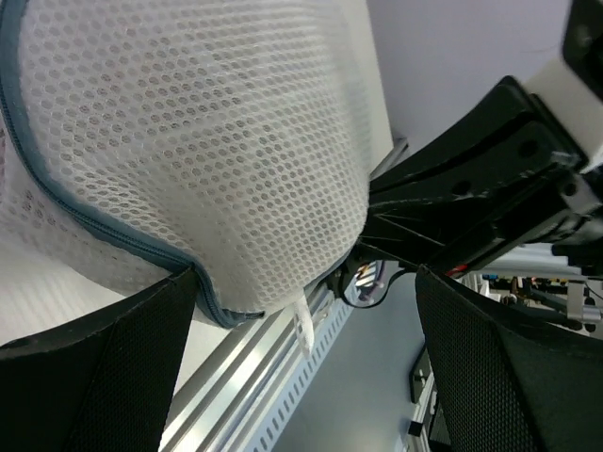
I need the approach-axis distance from the fingertips to the bag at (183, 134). Give it in meters. Answer in a sentence.
The along-axis distance from the fingertips to the bag works out to 0.025 m.
Compared with the jaws, is the bag on the left or the right? Answer in a sentence.
To reach the bag, the hand has to go left.
